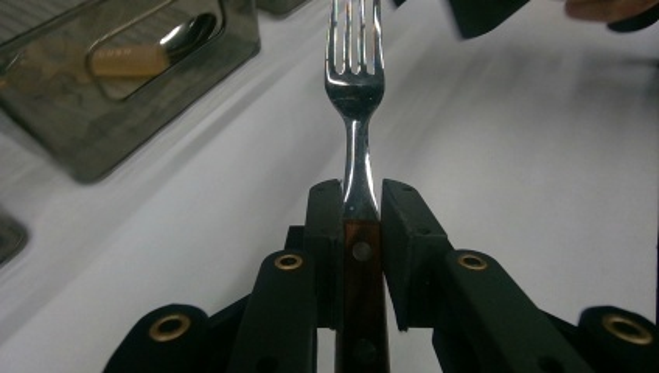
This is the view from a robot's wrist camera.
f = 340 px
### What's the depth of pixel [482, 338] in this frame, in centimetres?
5.1 cm

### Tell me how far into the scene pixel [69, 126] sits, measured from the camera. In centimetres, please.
15.2 cm

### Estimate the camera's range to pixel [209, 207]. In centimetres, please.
17.2 cm

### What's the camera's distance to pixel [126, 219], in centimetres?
16.7 cm

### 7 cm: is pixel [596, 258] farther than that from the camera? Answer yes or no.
yes

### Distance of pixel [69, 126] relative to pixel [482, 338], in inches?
7.1 in

